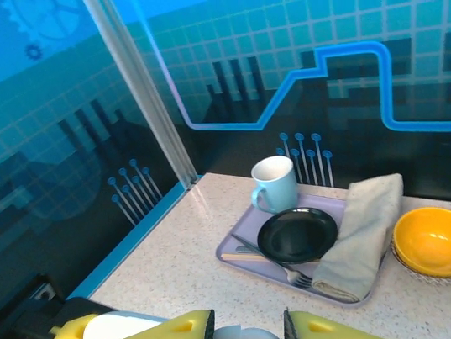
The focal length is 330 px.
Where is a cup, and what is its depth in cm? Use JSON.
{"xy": [274, 183], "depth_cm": 62.7}
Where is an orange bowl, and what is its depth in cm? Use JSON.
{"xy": [437, 241], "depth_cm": 48.6}
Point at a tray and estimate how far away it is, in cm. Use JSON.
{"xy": [228, 250], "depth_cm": 66.4}
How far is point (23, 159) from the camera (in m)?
0.624
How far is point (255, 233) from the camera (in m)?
0.675
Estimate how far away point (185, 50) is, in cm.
68.5
